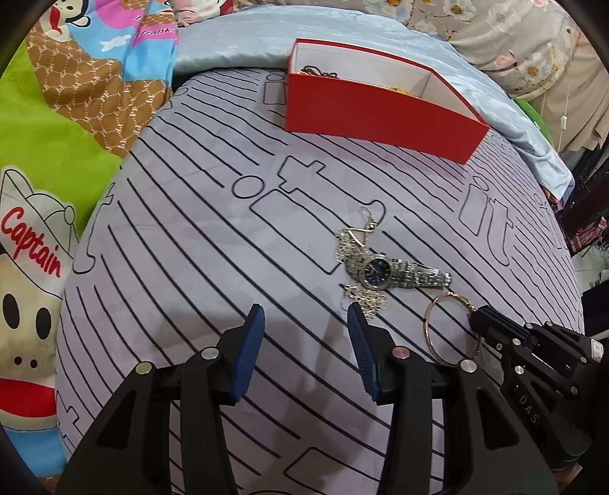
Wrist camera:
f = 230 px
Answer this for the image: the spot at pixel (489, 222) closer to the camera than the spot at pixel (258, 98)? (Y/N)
Y
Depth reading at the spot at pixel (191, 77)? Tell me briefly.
Looks like 28.5 centimeters.
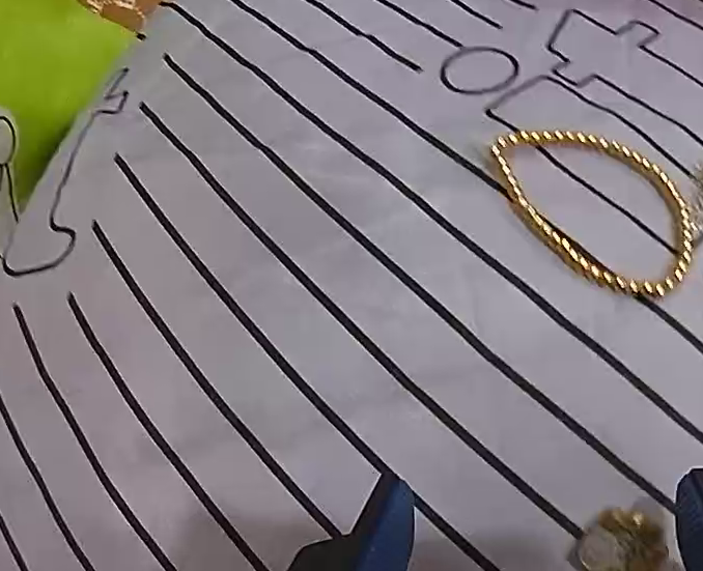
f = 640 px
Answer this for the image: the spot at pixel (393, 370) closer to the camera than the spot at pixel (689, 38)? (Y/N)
Y
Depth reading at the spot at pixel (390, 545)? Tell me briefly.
Looks like 10.2 centimeters.
